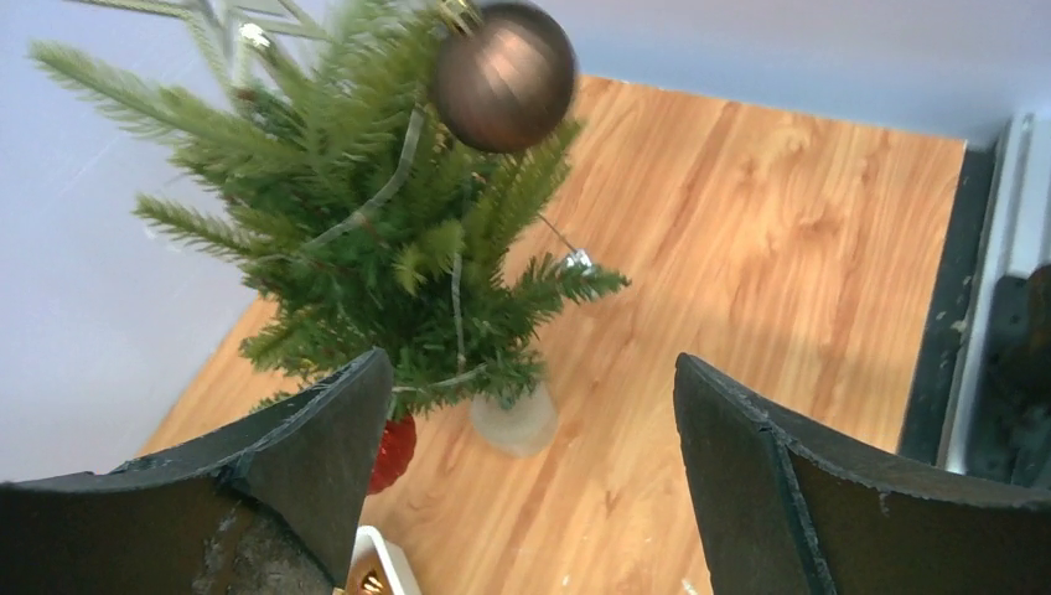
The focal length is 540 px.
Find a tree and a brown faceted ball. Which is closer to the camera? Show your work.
Tree: at (373, 263), depth ≈ 21.7 cm
Brown faceted ball: at (505, 73), depth ≈ 15.1 cm
Comparison: 15.1 < 21.7
Closer to the camera: brown faceted ball
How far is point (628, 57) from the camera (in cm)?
75.4
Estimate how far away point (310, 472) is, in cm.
9.6
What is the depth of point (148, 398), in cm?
59.4
